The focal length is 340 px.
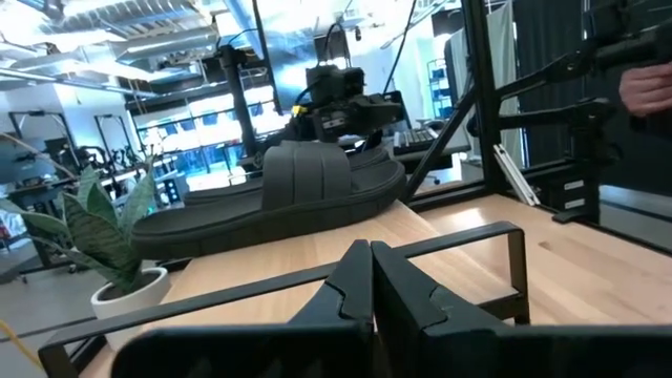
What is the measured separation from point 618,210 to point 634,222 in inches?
11.62

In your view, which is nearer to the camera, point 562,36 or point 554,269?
point 554,269

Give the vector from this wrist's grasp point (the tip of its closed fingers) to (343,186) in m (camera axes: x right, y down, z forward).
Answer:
(-0.005, -0.025, 0.209)

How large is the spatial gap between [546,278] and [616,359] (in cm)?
45.4

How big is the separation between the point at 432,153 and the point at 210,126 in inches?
168.84

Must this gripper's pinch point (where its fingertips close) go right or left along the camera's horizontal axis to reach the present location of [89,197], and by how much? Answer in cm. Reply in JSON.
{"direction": "left", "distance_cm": 31.1}

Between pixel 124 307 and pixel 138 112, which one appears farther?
pixel 138 112

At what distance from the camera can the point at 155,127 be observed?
454.2 cm

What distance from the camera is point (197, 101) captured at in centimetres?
453.2

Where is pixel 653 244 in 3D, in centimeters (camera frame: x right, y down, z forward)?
(41.2, 6.7, 44.0)

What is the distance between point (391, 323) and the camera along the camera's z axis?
0.258 ft

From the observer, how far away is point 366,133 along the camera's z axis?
555 mm

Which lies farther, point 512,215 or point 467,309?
point 512,215

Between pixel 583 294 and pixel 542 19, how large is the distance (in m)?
3.566

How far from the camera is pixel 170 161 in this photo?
180.67 inches

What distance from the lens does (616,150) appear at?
77.7 centimetres

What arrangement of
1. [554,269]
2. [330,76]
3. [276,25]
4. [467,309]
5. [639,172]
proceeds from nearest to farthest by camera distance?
[467,309], [554,269], [330,76], [276,25], [639,172]

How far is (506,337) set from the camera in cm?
3.5

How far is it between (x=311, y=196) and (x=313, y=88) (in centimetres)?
35.7

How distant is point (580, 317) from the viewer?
0.343 meters

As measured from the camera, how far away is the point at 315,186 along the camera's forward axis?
1.037ft

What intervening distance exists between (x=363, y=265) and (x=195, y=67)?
209.10 inches

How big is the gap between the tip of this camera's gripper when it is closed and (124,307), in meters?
0.452

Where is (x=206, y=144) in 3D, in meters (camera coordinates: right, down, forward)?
(-1.762, -0.642, 4.516)

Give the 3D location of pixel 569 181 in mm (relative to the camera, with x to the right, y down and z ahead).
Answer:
(527, -26, 769)

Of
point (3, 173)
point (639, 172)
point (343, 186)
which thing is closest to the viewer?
point (343, 186)

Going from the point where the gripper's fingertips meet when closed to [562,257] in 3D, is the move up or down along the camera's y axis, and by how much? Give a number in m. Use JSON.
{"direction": "down", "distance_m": 0.069}
